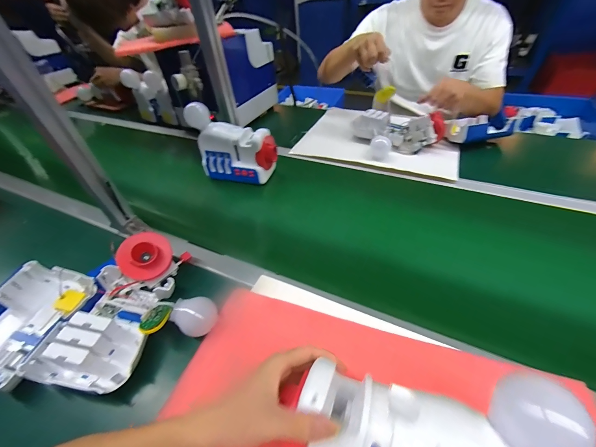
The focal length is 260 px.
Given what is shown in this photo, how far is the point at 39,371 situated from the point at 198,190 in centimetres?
91.3

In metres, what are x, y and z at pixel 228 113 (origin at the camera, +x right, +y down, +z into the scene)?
(-0.206, -0.327, 0.783)

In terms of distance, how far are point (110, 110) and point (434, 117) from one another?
3.848ft

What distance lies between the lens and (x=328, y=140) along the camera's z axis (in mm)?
820

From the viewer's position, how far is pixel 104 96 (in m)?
1.02

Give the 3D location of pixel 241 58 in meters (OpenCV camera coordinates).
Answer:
(-0.175, -0.511, 0.813)

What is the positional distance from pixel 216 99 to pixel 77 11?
0.53 m

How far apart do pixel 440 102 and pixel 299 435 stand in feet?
2.61

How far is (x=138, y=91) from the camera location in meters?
0.89

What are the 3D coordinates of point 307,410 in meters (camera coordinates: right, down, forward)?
(0.008, 0.158, 0.222)

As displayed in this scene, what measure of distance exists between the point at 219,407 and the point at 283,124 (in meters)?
1.04

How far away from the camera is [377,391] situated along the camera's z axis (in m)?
0.25

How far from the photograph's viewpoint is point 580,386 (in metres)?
0.34

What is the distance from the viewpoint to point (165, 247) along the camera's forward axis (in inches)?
18.56

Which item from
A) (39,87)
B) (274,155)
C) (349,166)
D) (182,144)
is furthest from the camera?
(182,144)

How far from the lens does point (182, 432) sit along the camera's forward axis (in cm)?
24.7

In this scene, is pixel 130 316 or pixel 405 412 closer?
pixel 405 412

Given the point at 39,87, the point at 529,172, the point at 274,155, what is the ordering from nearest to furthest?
the point at 39,87 → the point at 274,155 → the point at 529,172

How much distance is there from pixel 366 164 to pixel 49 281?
0.75m

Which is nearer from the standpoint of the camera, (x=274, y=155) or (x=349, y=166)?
(x=274, y=155)

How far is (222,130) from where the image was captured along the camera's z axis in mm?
661

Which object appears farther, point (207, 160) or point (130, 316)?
point (207, 160)

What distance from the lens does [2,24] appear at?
35.8cm
